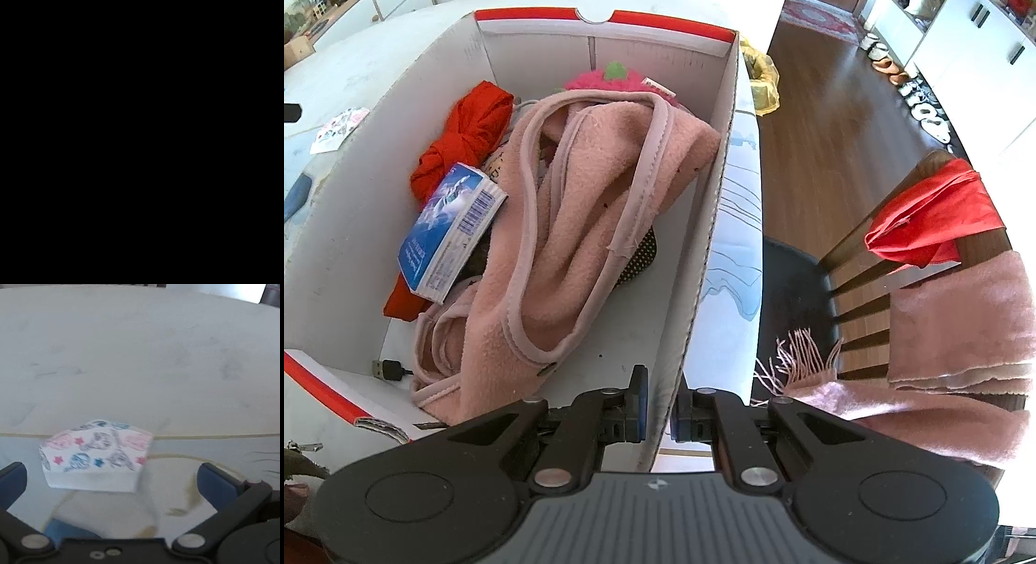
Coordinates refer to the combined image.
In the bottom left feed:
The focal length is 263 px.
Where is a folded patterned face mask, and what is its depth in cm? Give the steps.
Position in the image: (96, 455)
Opposite edges: (39, 452), (146, 458)
Size in the image = √((146 - 39)² + (458 - 452)²) = 107 px
True size ≈ 9.4 cm
Distance = focal length × true size / size in the image = 263 × 9.4 / 107 = 23.1 cm
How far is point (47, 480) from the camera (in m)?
0.206
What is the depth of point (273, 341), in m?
0.333
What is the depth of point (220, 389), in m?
0.273
